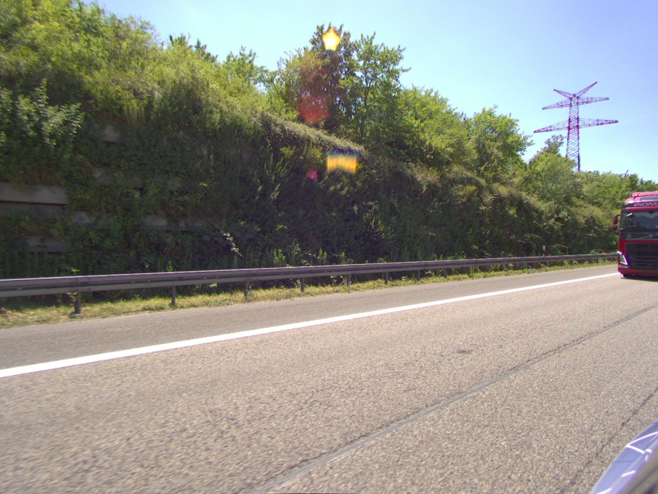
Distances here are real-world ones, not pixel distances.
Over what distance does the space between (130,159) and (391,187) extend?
1202 centimetres

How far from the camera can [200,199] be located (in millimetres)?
12859

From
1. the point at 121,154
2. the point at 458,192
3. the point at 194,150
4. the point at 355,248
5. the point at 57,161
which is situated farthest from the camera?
the point at 458,192

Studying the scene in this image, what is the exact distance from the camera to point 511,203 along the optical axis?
28.8 meters

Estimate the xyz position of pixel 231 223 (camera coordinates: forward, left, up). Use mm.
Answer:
(13489, 3266, 759)

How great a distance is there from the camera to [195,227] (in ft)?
42.0

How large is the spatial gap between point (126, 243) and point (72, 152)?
274 centimetres

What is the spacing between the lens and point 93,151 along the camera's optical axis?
1102 cm

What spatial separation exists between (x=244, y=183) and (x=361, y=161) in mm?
6420

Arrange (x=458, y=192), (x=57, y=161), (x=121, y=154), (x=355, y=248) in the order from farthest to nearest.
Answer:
(x=458, y=192) → (x=355, y=248) → (x=121, y=154) → (x=57, y=161)

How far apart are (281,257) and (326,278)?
231 centimetres

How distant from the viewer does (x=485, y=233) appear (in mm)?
24765

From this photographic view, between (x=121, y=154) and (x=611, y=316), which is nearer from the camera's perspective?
(x=611, y=316)

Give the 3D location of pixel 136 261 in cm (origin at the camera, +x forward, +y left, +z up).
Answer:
(1153, 554, -40)

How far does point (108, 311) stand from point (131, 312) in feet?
1.78

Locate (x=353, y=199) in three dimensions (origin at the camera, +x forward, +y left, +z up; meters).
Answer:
(18.55, -1.11, 2.09)

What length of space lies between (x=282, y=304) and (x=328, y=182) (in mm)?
8264

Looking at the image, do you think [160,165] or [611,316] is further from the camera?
[160,165]

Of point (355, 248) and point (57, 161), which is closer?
point (57, 161)

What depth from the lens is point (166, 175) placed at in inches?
494

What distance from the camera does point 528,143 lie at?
136 ft

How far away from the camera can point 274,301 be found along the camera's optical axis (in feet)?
32.6

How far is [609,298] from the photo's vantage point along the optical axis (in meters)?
11.3
